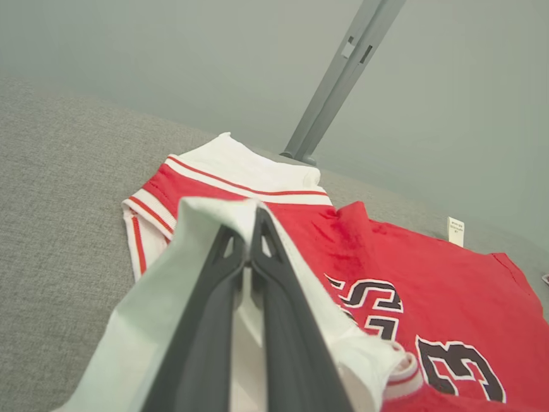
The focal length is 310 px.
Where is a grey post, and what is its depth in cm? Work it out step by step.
Position in the image: (345, 66)
Opposite edges: (332, 60), (360, 75)
Apparent size = √((360 − 332)² + (75 − 60)²) = 32 px
Real size ≈ 6.2 cm
Distance = focal length × real size ÷ apparent size = 310 × 6.2 ÷ 32 = 60.1 cm
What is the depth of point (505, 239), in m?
0.433
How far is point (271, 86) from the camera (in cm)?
59.8
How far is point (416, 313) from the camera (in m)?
0.223
